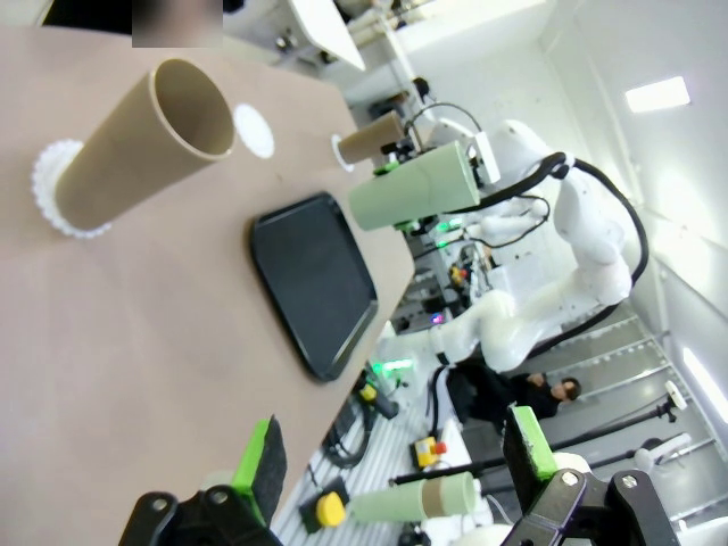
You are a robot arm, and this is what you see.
depth reading for point (481, 309):
1.0m.
point (249, 31) depth from viewpoint:
2.5m.
viewer distance to point (702, 411):
2.9m.
measured depth of point (253, 342):
0.5m.
nearer item, point (687, 387) vs point (15, 188):
Point (15, 188).
point (587, 101) distance from lens:
3.8m.
